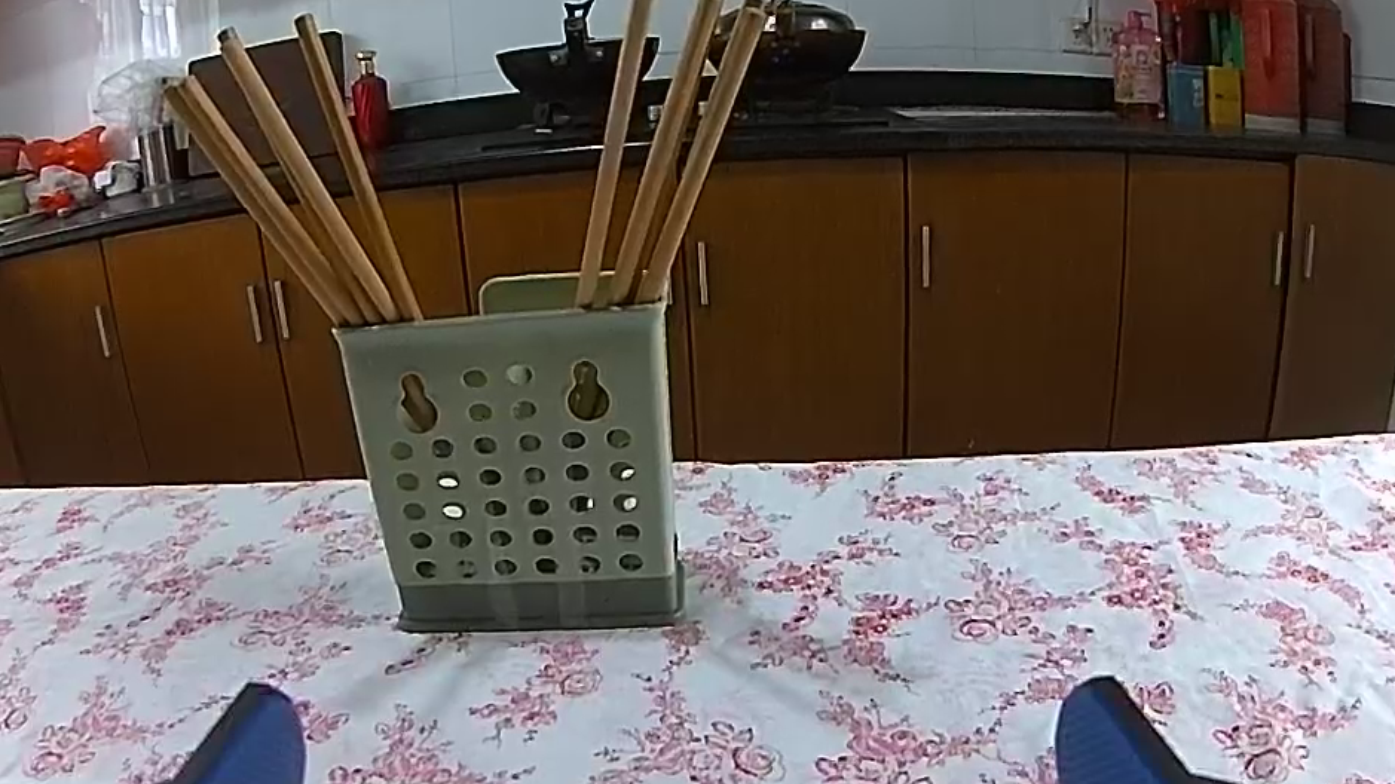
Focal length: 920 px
Please check if the perforated metal holder's width goes beyond 200 mm. -> No.
What's the camera depth reading for the long chopstick at column 343, row 251? [mm] Roughly is fine. -> Approximately 306 mm.
